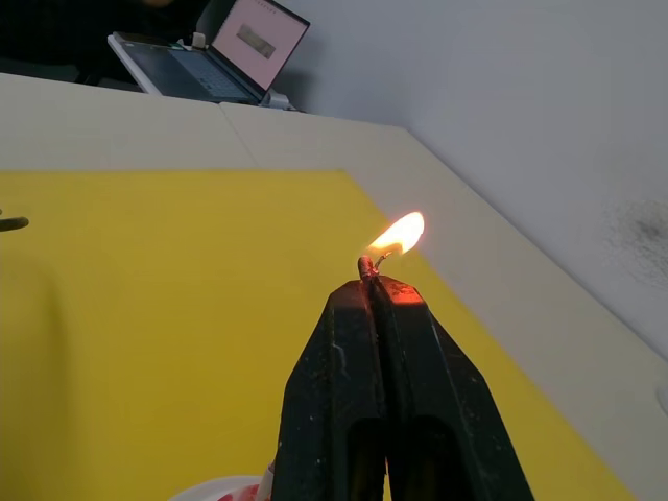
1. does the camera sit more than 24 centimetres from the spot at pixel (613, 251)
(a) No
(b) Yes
(b) Yes
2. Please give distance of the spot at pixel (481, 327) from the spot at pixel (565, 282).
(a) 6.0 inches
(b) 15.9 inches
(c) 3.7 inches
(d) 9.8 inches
(d) 9.8 inches
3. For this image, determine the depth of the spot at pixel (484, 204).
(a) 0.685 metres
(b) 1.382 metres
(a) 0.685 metres
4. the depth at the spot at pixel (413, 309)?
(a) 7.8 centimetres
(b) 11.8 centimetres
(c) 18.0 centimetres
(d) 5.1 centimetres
(a) 7.8 centimetres
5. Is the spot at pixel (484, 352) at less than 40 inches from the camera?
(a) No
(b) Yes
(b) Yes
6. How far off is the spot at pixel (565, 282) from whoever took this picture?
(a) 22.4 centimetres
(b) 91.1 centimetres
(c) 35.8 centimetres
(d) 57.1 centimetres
(d) 57.1 centimetres
